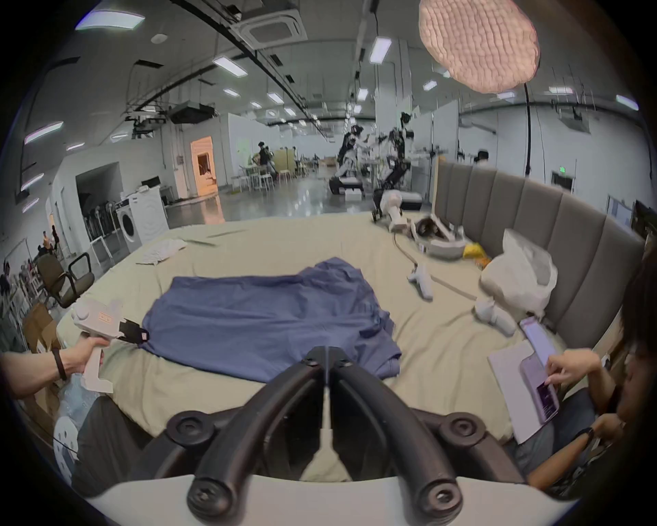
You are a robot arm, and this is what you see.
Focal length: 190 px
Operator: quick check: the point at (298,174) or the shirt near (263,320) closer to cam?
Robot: The shirt near (263,320).
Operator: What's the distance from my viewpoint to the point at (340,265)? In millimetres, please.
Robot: ~587 millimetres.
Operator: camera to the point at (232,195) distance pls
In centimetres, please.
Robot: ~523.9 centimetres.
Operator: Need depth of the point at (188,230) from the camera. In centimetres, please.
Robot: ~105.3 centimetres.
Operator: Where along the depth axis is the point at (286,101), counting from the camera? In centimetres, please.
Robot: ~572.8 centimetres.
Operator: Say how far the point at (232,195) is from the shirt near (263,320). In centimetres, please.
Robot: ~598.0 centimetres.
